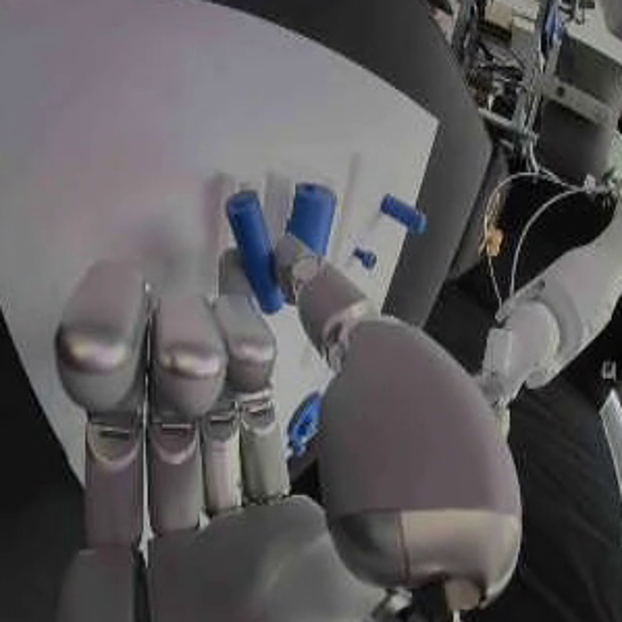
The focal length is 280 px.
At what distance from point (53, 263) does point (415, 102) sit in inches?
11.59

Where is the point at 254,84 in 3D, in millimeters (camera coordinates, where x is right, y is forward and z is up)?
(-26, 123, 92)

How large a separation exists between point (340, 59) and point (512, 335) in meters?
0.345

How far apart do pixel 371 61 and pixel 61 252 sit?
214 millimetres

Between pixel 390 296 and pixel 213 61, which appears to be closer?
pixel 213 61

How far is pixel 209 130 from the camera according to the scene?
0.117m

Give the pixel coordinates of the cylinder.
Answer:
[248,246]

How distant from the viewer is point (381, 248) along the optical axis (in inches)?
12.11

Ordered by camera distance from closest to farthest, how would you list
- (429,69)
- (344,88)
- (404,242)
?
(344,88), (429,69), (404,242)

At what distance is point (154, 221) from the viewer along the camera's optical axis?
116mm

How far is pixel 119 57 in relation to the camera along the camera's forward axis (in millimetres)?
74

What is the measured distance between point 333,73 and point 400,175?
138mm

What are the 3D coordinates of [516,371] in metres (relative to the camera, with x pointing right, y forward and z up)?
(0.282, 0.322, -0.060)

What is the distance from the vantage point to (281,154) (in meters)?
0.155

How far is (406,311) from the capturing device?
20.62 inches

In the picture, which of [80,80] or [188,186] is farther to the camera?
[188,186]

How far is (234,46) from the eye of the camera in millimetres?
106

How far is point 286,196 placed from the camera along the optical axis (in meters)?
0.172
